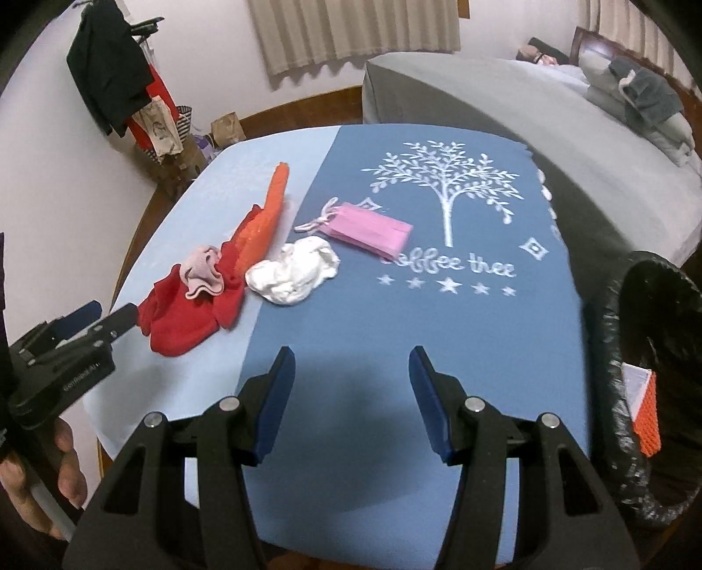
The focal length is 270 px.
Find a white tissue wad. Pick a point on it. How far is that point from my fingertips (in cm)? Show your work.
Where the fingertips would meet: pixel (354, 362), depth ≈ 12.9 cm
White tissue wad: pixel (308, 262), depth ≈ 21.8 cm
Ahead = object depth - fingertip depth = 21.8 - 12.9 = 8.9 cm
Right of the fingertips ≈ -3.7 cm
Down from the fingertips ≈ -5.7 cm
Distance = √(ahead² + right² + down²) = √(8.9² + (-3.7)² + (-5.7)²) = 11.2 cm
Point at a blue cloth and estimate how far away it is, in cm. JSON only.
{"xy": [352, 483], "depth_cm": 15.1}
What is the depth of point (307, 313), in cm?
23.2
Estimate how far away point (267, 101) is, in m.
1.64
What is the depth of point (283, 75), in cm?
149.7
